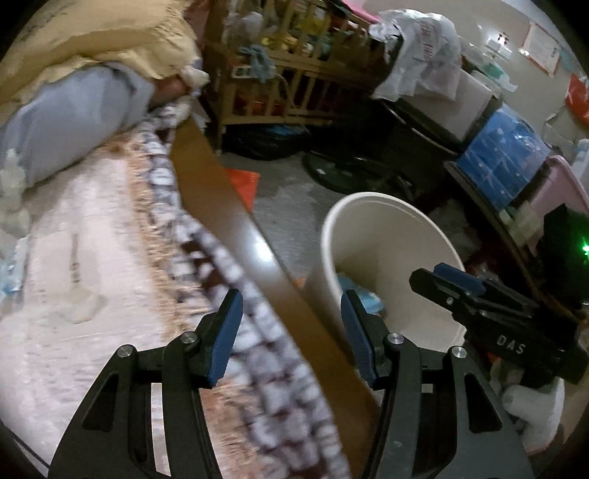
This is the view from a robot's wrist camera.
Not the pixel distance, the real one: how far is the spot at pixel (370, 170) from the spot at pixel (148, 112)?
121.9 cm
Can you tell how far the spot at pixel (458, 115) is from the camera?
72.0 cm
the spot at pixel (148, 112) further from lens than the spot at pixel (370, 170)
no
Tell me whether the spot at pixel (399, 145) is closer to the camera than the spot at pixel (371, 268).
no
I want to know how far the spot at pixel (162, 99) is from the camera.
27.4 cm
